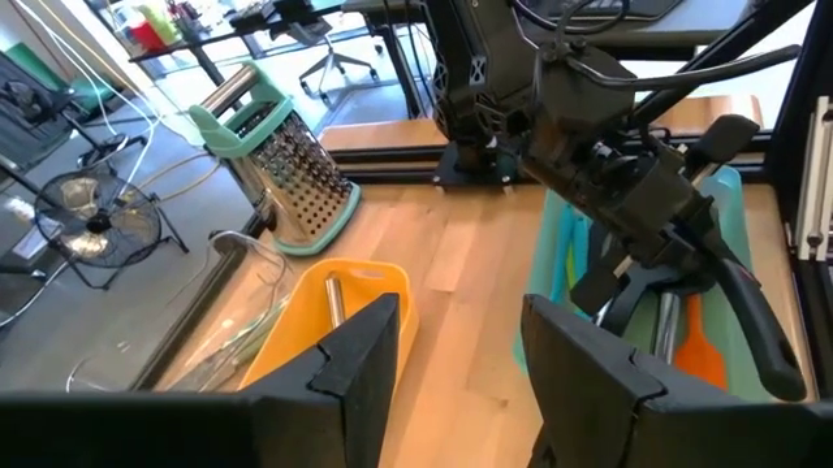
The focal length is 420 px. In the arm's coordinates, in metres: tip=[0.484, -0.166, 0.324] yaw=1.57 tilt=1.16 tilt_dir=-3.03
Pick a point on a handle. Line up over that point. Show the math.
Handle: pixel (749, 319)
Spot straight below the gripper: below the image
Error right in the image ≈ 0.152 m
Error up in the image ≈ 0.084 m
Image right, in the arm's axes = (cos(yaw), sin(yaw)) = (cos(1.57), sin(1.57)) = (0.001, 1.000)
Image up, in the arm's axes = (-sin(yaw), cos(yaw)) = (-1.000, 0.001)
Move = error right × image right + error up × image up = 0.152 × (0.001, 1.000) + 0.084 × (-1.000, 0.001) = (-0.084, 0.152) m
Target = tip + move = (0.484, -0.166) + (-0.084, 0.152) = (0.400, -0.014) m
Length of the move = √((-0.084)² + 0.152²) = 0.174 m
Lined up before moving (within 0.02 m)? 0.174 ≥ 0.02, so no
